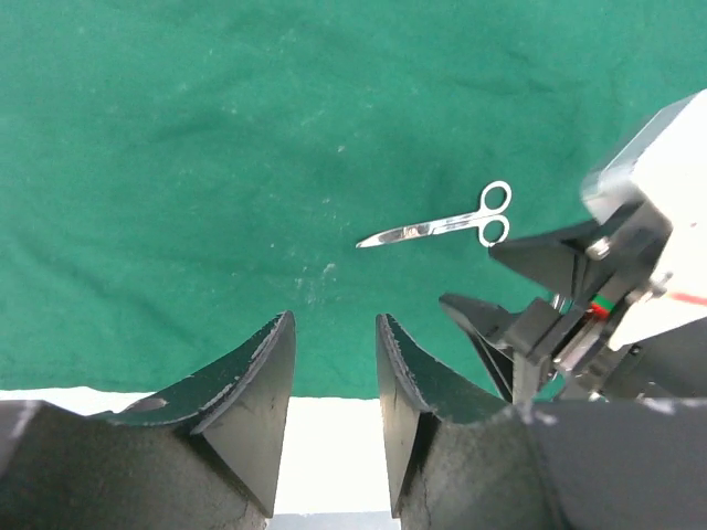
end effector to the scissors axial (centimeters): 17.8
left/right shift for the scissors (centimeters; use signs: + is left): -11.1
